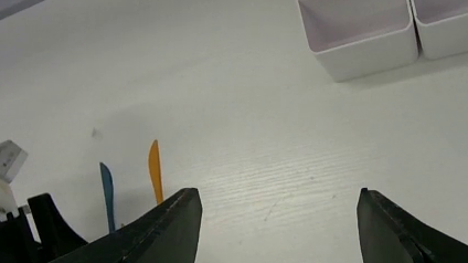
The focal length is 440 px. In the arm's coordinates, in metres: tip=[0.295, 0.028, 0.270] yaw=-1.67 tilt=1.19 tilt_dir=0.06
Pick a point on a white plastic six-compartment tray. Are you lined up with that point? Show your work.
White plastic six-compartment tray: pixel (363, 62)
Spot straight below the gripper: (393, 246)
Gap right in the picture ≈ -0.011 m
Gap up in the picture ≈ 0.170 m
Picture right, in the arm's axes = (cos(yaw), sin(yaw)) = (cos(-1.67), sin(-1.67)) = (-0.099, -0.995)
Picture up, in the arm's axes = (-sin(yaw), cos(yaw)) = (0.995, -0.099)
Move = gap right × picture right + gap up × picture up = -0.011 × (-0.099, -0.995) + 0.170 × (0.995, -0.099) = (0.170, -0.006) m
Target = tip + move = (0.295, 0.028) + (0.170, -0.006) = (0.465, 0.022) m
Length of the move = √(0.170² + (-0.006)²) = 0.170 m
Lined up (within 0.02 m)? 0.170 ≥ 0.02, so no
